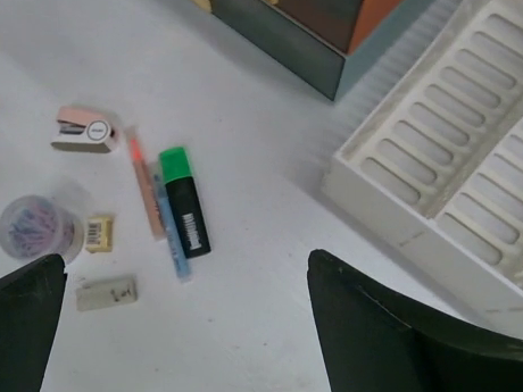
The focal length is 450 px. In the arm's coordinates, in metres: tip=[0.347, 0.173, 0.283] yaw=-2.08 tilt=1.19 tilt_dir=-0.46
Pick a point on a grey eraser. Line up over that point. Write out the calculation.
Grey eraser: at (107, 292)
Going straight down, the gripper lands at: (235, 317)
Offset right in the image ≈ -0.113 m
Offset up in the image ≈ 0.023 m
Image right, in the arm's axes = (cos(yaw), sin(yaw)) = (cos(-2.08), sin(-2.08)) = (-0.487, -0.873)
Image up, in the arm's axes = (-sin(yaw), cos(yaw)) = (0.873, -0.487)
Move = offset right × image right + offset up × image up = -0.113 × (-0.487, -0.873) + 0.023 × (0.873, -0.487) = (0.075, 0.087) m
Goal = tip + move = (0.347, 0.173) + (0.075, 0.087) = (0.422, 0.260) m
Length of the move = √(0.075² + 0.087²) = 0.115 m
Already lined up (within 0.02 m)? 0.115 ≥ 0.02, so no
